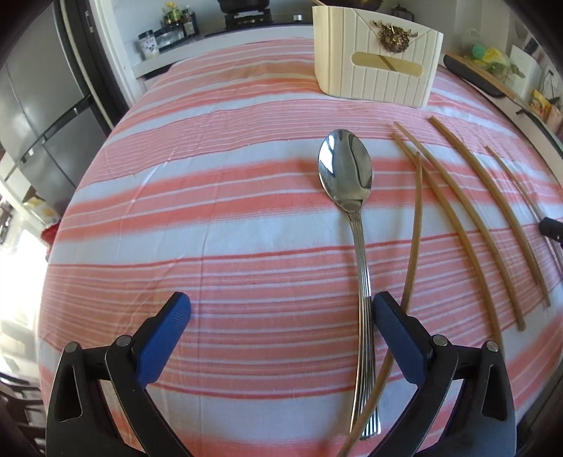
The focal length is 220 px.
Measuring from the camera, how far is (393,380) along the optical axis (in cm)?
8.3

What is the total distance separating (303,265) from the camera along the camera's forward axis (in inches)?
4.81

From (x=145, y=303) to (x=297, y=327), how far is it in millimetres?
95

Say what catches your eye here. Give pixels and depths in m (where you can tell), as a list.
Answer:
- steel fridge [35,105]
- steel spoon [347,175]: 0.139 m
- chopstick [413,246]: 0.122 m
- cream utensil holder [376,66]: 0.181 m

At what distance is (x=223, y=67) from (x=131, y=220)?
0.37 metres

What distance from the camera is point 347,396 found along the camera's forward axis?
0.270 ft

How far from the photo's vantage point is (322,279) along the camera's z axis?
0.384 ft

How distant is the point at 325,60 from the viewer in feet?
0.64

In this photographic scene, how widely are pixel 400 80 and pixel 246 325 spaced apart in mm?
303

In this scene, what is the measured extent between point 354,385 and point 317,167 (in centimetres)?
14.9

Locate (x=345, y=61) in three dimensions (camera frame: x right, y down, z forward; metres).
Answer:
(0.075, -0.196, 0.184)

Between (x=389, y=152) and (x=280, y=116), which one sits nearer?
(x=389, y=152)

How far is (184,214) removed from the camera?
0.485 feet

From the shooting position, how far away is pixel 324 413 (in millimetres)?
78

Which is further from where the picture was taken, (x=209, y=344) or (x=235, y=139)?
(x=235, y=139)

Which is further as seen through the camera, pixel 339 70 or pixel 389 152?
pixel 339 70

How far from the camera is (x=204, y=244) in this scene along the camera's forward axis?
0.13 m

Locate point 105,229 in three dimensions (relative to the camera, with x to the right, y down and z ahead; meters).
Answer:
(-0.157, -0.003, 0.150)
